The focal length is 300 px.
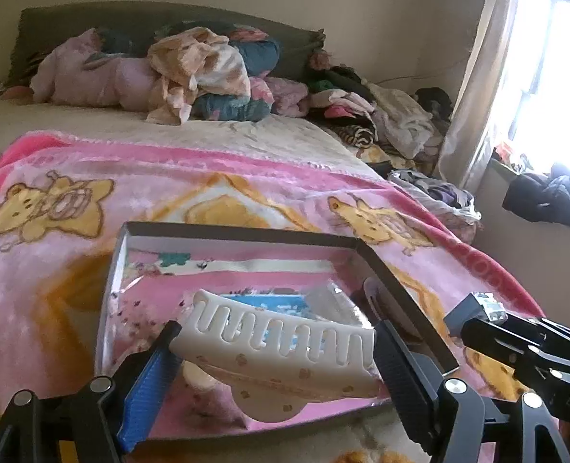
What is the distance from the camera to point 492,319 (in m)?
0.149

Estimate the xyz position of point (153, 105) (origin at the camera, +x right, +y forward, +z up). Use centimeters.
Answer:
(-46.4, 91.6, 45.9)

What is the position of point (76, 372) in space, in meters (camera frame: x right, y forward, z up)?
(-0.156, 0.162, -0.103)

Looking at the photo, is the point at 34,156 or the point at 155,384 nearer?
the point at 155,384

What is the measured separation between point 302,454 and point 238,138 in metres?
0.860

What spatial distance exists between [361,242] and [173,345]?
336 millimetres

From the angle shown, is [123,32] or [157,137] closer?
[157,137]

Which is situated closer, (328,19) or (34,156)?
(34,156)

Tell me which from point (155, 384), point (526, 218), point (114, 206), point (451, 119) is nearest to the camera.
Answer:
point (155, 384)

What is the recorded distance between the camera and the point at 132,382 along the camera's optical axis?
7.0cm

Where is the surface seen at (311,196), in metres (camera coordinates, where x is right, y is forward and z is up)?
(0.052, 0.566, 0.067)

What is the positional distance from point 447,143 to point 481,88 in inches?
17.94

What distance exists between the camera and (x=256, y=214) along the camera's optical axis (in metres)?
0.445

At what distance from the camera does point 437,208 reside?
1285 mm

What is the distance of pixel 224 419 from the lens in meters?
0.153

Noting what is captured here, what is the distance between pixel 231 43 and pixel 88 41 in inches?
37.12

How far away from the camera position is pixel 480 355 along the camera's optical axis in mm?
290

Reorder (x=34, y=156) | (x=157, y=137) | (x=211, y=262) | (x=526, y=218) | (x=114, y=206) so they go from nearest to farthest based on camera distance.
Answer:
(x=211, y=262), (x=114, y=206), (x=34, y=156), (x=157, y=137), (x=526, y=218)

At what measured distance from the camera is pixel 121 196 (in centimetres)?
38.5

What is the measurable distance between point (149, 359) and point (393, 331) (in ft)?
0.282

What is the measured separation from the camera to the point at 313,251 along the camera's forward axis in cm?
38.0

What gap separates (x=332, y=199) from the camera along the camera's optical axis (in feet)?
1.897

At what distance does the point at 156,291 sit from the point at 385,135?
1.670m
